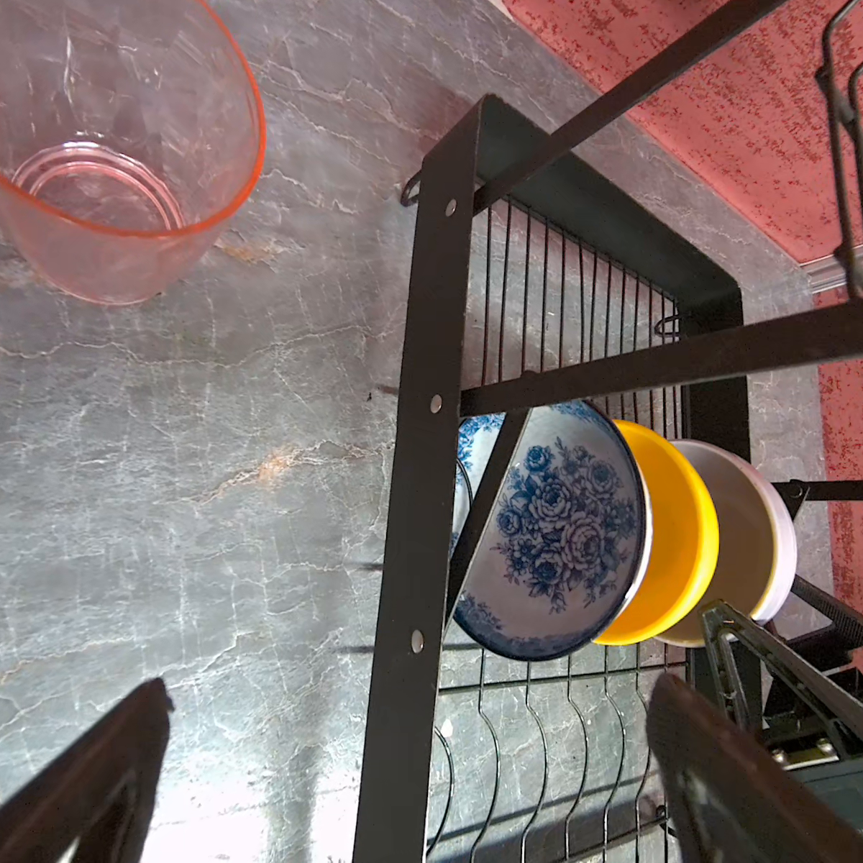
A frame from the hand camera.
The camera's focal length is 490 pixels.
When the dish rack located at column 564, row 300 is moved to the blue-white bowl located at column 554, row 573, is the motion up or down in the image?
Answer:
down
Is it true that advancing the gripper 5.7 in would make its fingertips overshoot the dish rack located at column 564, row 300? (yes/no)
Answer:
no
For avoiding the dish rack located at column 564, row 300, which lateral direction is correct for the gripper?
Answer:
left
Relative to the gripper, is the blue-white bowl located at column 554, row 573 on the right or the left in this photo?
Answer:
right
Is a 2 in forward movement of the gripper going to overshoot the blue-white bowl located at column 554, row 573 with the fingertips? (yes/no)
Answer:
no
